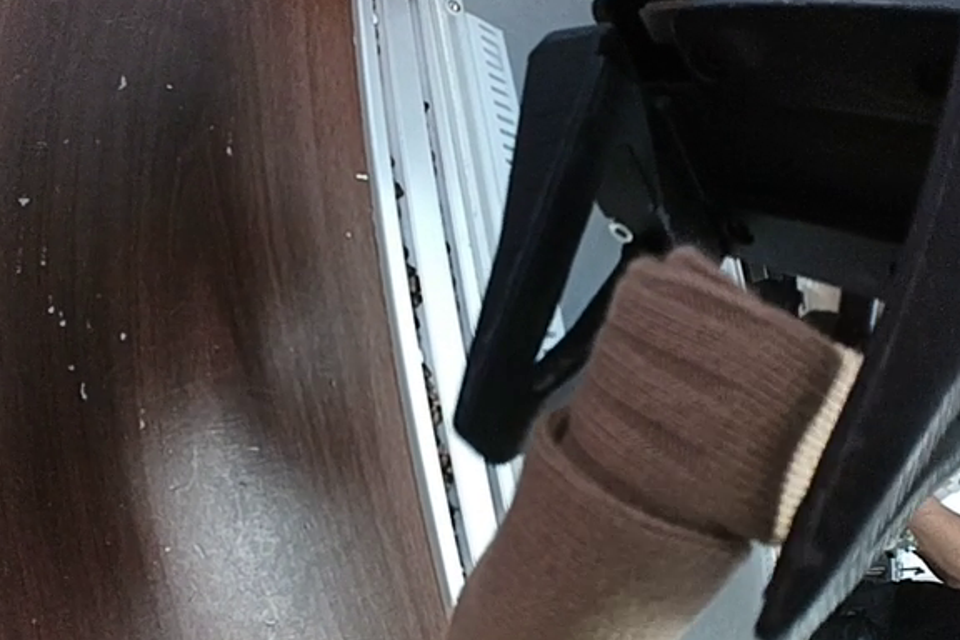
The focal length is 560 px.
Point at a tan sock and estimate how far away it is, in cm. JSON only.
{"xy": [679, 460], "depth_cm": 5.2}
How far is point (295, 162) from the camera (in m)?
0.22
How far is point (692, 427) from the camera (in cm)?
5.2
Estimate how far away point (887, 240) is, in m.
0.09
